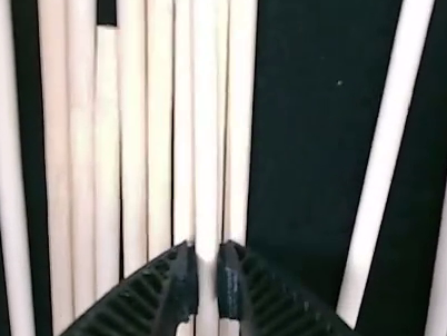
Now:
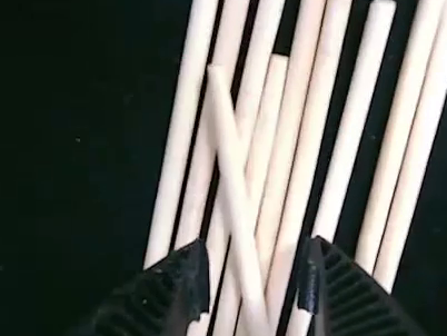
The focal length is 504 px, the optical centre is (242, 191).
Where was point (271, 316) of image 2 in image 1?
hidden
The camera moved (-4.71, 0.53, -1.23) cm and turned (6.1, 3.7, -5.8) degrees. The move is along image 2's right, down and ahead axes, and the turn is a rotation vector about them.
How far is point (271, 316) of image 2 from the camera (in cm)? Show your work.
In image 1: hidden, so can't triangulate
Depth by eye ≈ 14.2 cm
